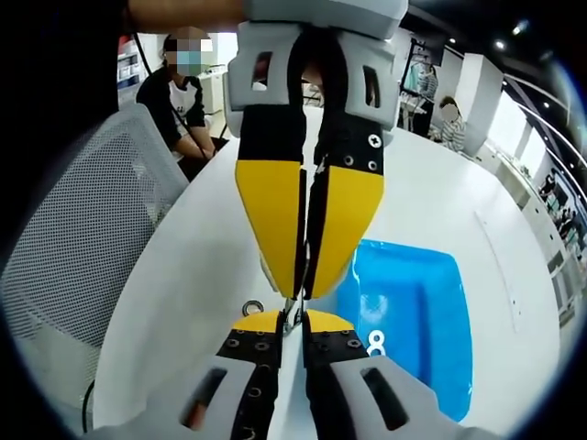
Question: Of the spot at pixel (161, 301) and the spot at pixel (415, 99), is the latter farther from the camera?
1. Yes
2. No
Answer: 1

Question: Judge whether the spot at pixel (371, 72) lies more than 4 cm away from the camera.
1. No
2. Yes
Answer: 2

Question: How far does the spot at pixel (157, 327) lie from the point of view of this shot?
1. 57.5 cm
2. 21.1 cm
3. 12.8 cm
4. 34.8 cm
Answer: 3

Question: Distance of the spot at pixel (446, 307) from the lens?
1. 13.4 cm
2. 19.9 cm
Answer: 1

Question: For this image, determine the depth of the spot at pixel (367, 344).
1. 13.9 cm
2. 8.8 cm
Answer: 1

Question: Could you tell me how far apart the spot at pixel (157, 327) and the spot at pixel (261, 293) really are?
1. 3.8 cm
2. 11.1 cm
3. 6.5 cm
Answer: 2

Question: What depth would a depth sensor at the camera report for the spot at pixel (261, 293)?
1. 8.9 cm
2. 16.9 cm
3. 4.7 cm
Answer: 2

